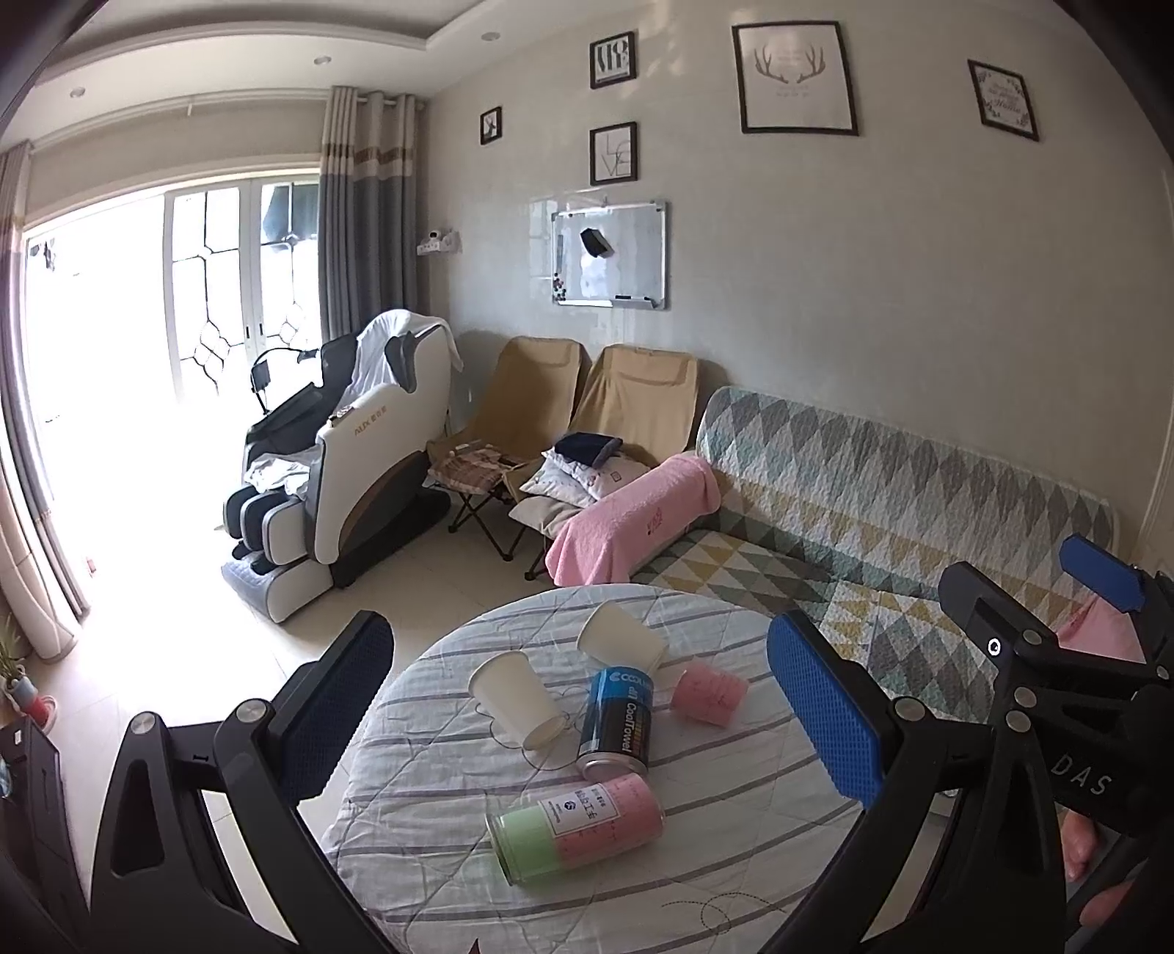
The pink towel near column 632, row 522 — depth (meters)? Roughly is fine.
around 1.16 m
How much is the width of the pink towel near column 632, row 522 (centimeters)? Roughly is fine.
around 22 cm
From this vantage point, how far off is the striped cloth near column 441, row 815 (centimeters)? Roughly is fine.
around 31 cm
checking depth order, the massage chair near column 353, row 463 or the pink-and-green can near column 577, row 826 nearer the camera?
the pink-and-green can
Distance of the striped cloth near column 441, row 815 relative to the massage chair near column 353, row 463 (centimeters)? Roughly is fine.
around 153 cm
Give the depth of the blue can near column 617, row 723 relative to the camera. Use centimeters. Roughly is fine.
around 37 cm
